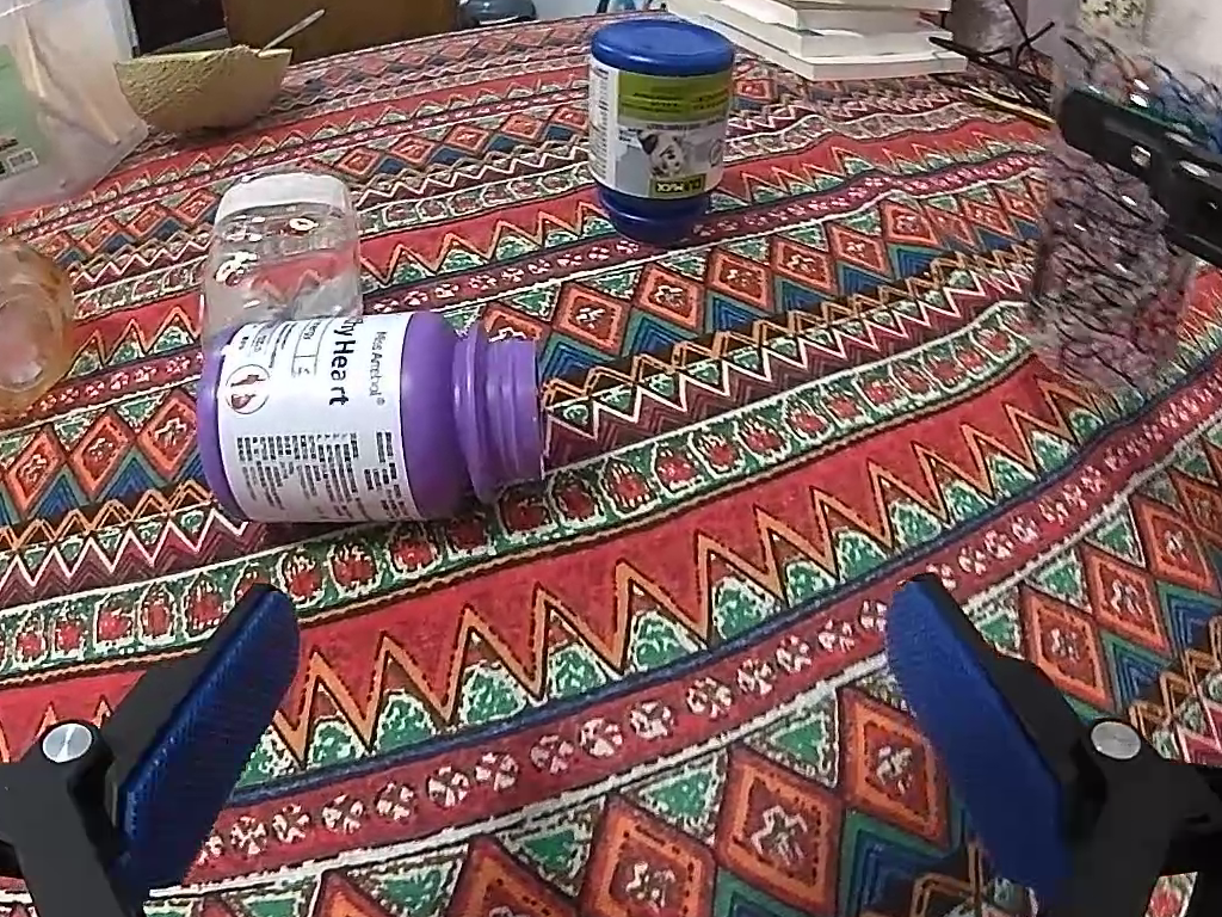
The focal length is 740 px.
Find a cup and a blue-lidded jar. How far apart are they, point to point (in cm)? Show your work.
Cup: pixel (1117, 248), depth: about 19.8 cm
Blue-lidded jar: pixel (658, 123), depth: about 28.9 cm
Gap in the image plane: about 16.1 cm
Depth gap = 28.9 - 19.8 = 9.1 cm
Distance = sqrt(gap in the image plane^2 + depth gap^2) = sqrt(16.1^2 + 9.1^2) = 18.5 cm
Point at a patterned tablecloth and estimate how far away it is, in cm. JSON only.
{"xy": [717, 595], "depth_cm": 20.4}
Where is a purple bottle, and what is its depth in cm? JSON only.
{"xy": [359, 434], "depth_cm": 18.6}
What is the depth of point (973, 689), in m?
0.081
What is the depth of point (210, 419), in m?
0.186
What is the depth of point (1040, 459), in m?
0.237
